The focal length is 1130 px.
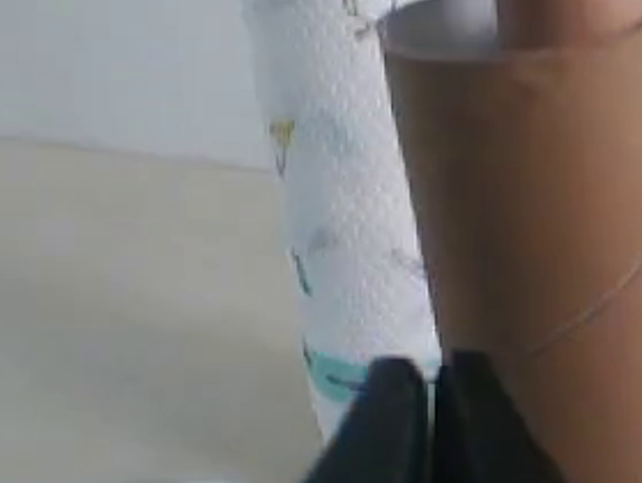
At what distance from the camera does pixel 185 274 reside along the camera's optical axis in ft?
2.356

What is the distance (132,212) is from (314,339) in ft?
1.310

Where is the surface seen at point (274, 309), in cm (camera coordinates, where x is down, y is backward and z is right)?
(3.8, -65.7, -2.6)

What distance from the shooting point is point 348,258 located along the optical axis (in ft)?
1.363

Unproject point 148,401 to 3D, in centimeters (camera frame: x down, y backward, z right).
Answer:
(8.0, -59.8, -8.6)

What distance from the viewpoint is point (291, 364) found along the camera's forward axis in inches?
23.59

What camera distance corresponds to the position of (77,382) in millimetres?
628

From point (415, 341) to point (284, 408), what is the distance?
0.502 feet

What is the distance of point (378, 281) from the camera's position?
41.8cm

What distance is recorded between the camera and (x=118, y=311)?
692 millimetres

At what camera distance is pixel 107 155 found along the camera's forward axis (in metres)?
0.924

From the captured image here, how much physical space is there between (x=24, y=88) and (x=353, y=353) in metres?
0.567

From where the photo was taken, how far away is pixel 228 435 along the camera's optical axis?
1.820 feet

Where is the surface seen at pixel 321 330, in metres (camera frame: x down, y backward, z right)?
(0.034, -0.443, 0.000)

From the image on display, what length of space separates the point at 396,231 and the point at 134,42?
46.4cm

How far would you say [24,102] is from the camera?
930 millimetres

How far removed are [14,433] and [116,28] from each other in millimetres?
338
